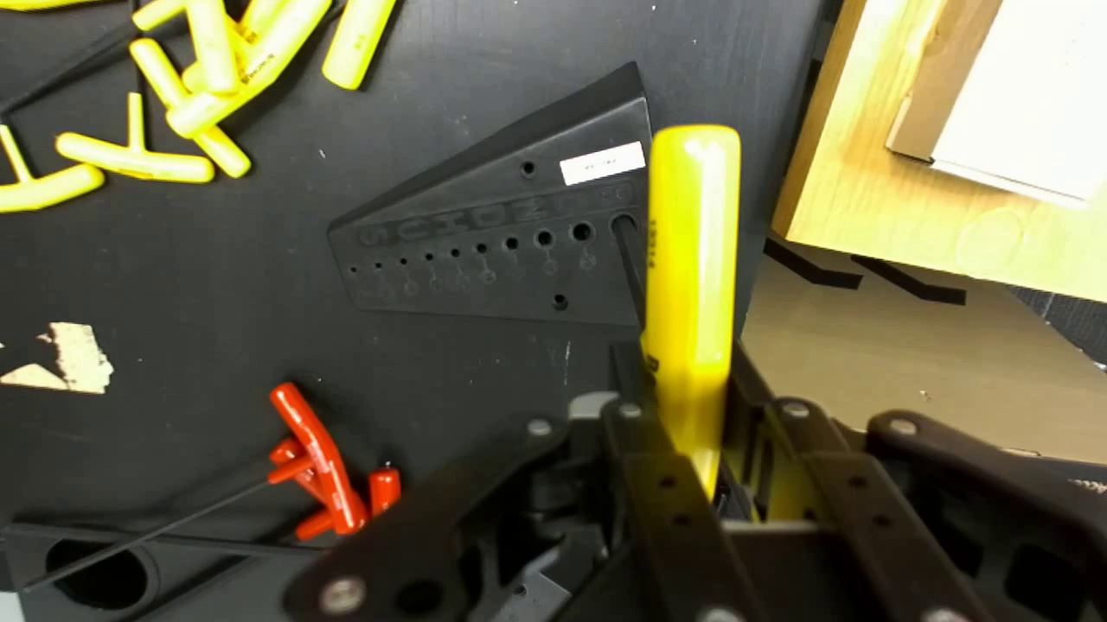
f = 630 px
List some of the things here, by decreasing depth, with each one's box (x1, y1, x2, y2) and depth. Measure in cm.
- cardboard box: [742, 242, 1107, 464]; 71.5 cm
- red T-handle hex key: [22, 383, 368, 593]; 41.8 cm
- cardboard box: [886, 0, 1107, 209]; 29.6 cm

